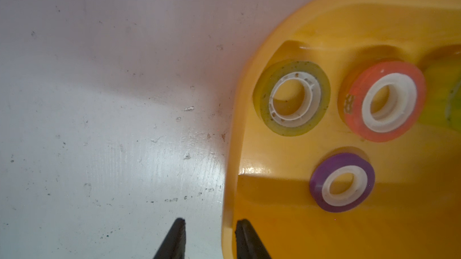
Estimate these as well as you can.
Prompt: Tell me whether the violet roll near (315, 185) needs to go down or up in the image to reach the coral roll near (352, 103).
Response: Up.

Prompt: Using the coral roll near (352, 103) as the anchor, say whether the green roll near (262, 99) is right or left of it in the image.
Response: Left.

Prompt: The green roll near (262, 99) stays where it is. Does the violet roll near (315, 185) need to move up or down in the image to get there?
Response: Up.

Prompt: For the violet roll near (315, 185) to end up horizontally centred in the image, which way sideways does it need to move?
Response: Left.

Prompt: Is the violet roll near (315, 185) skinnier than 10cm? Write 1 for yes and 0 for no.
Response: 1

